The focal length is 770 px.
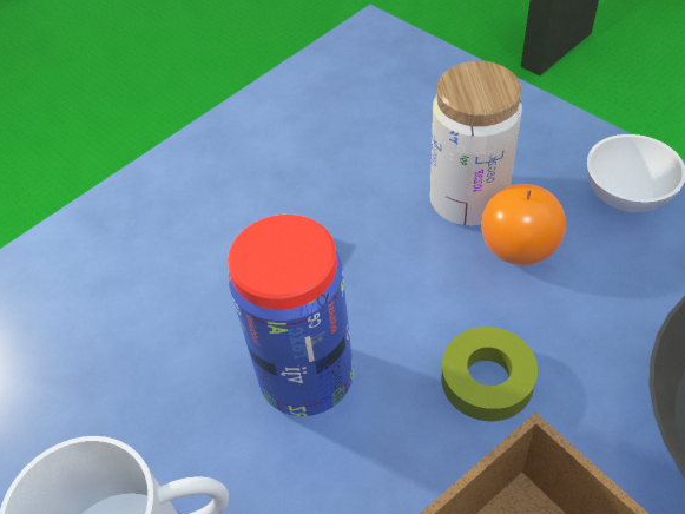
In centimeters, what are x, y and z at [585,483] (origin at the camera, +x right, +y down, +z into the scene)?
(14.3, 13.4, 45.1)

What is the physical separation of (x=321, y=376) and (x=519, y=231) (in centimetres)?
19.3

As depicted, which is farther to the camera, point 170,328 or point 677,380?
point 170,328

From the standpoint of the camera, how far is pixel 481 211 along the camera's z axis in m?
0.64

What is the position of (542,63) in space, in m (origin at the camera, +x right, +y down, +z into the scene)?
(0.494, -0.478, 1.894)

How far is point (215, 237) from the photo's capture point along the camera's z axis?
0.67 m

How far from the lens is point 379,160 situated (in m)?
0.71

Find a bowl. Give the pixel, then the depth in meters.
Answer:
(634, 172), 0.677 meters

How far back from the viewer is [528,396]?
539 millimetres

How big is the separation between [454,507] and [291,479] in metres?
0.13

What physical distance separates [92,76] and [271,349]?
1.76m

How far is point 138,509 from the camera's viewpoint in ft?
1.69

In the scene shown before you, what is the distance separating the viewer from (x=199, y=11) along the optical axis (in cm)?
220.1

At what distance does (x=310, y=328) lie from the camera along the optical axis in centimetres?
46.7

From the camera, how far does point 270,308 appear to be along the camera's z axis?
45.0 cm

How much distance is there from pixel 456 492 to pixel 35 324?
1.221 ft

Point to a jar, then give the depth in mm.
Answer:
(473, 138), 574 mm
